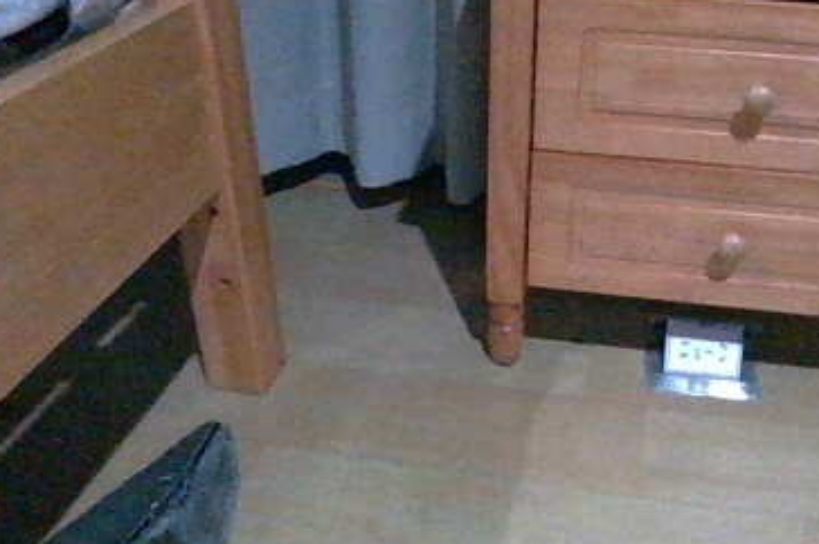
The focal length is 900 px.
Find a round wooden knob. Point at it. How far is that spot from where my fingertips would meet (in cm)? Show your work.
Where the fingertips would meet: at (588, 462), depth ≈ 10.2 cm
Round wooden knob: at (759, 104), depth ≈ 73.9 cm
Forward = object depth − fingertip depth = 73.9 − 10.2 = 63.7 cm
Right of the fingertips ≈ 19.6 cm
Down from the fingertips ≈ -16.1 cm
Distance = √(forward² + right² + down²) = √(63.7² + 19.6² + (-16.1)²) = 68.6 cm
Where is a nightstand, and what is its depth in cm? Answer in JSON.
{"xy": [777, 59], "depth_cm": 72.0}
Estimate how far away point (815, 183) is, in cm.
76.8
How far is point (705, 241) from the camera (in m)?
0.82
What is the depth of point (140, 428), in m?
0.86
